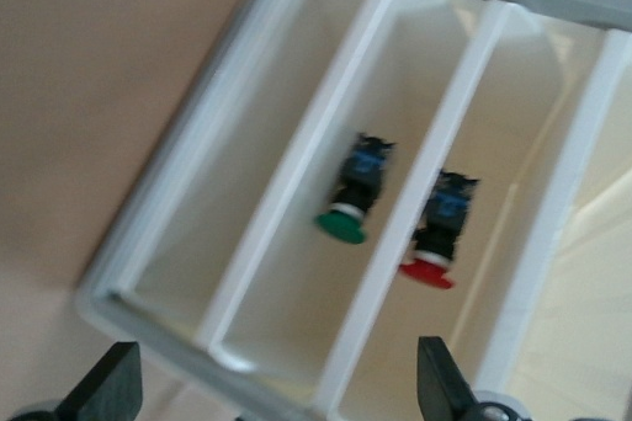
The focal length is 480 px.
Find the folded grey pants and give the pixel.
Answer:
not in view
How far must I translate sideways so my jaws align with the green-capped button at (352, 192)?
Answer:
38 millimeters to the right
